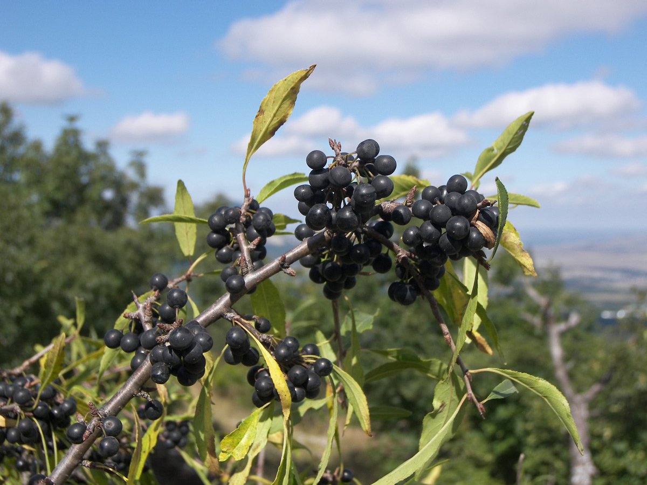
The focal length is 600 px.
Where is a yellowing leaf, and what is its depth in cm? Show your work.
Position in the image: (517, 249)
Endpoints: (505, 222), (532, 275)
Apparent size = sqrt((532 - 505)^2 + (275 - 222)^2) = 59 px
Physical size ≈ 1.8 cm
Depth = focal length * physical size / apparent size = 600 * 1.8 / 59 = 18.3 cm
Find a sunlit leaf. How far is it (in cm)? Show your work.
Position in the image: (275, 110)
Endpoints: (242, 179), (311, 65)
Apparent size = sqrt((311 - 242)^2 + (179 - 65)^2) = 133 px
Physical size ≈ 4.3 cm
Depth = focal length * physical size / apparent size = 600 * 4.3 / 133 = 19.4 cm
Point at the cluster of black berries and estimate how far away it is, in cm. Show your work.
Position in the image: (355, 213)
Endpoints: (298, 207), (492, 238)
Apparent size = sqrt((492 - 298)^2 + (238 - 207)^2) = 196 px
Physical size ≈ 6.1 cm
Depth = focal length * physical size / apparent size = 600 * 6.1 / 196 = 18.7 cm
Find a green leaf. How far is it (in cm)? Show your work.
Position in the image: (206, 421)
Endpoints: (207, 361), (209, 469)
Apparent size = sqrt((209 - 207)^2 + (469 - 361)^2) = 108 px
Physical size ≈ 3.6 cm
Depth = focal length * physical size / apparent size = 600 * 3.6 / 108 = 20.0 cm
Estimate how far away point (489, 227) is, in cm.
17.6
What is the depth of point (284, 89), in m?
0.187
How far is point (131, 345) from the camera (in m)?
0.206
